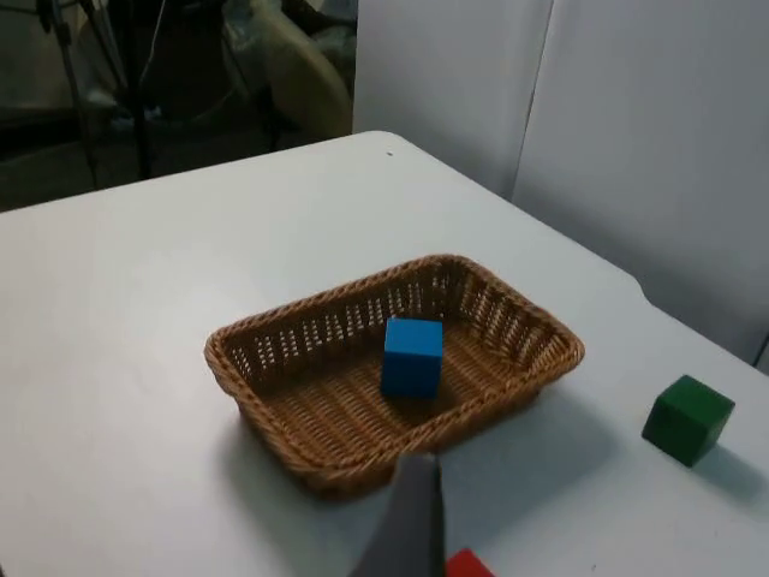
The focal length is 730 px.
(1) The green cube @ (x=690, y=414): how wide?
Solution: Something like 0.063 m.
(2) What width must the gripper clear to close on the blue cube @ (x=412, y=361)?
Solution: Probably around 0.050 m.
